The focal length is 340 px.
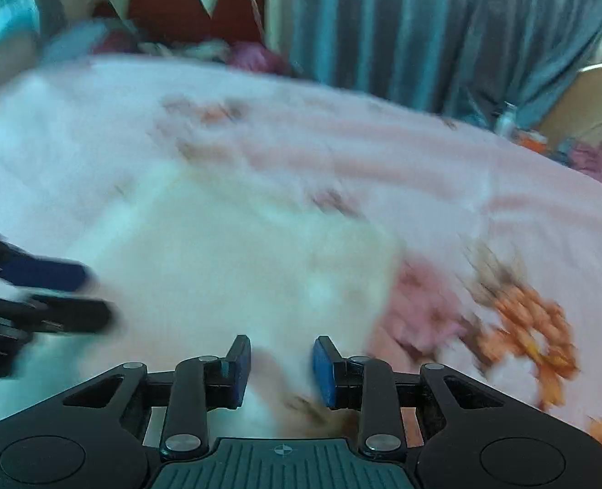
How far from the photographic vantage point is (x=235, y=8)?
135.4 cm

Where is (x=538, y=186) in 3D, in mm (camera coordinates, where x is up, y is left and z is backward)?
(70, -275, -319)

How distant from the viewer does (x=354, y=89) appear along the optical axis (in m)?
1.422

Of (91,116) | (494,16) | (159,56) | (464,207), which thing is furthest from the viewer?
(159,56)

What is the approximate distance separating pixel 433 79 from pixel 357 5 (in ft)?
1.446

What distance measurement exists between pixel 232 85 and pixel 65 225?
0.300 m

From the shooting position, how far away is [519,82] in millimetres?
1091

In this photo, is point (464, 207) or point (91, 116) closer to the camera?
point (464, 207)

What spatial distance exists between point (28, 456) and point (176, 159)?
305mm

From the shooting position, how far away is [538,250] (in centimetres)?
25.1

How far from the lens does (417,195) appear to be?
0.291 meters

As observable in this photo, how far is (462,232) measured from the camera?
0.854ft

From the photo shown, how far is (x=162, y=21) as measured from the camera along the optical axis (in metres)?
1.493

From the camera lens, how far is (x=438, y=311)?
0.675 ft

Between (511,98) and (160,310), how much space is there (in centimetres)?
153.3

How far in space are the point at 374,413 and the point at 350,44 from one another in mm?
1526

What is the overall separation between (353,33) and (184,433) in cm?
153.2

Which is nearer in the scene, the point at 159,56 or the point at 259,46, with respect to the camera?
the point at 159,56

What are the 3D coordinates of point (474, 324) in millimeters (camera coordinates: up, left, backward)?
(-51, -114, -198)

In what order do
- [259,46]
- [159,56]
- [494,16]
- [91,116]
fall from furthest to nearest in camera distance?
1. [259,46]
2. [159,56]
3. [494,16]
4. [91,116]

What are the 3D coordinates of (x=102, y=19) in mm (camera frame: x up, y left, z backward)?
(1482, 1249, -1559)

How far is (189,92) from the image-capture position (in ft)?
1.336

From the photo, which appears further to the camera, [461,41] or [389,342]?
[461,41]
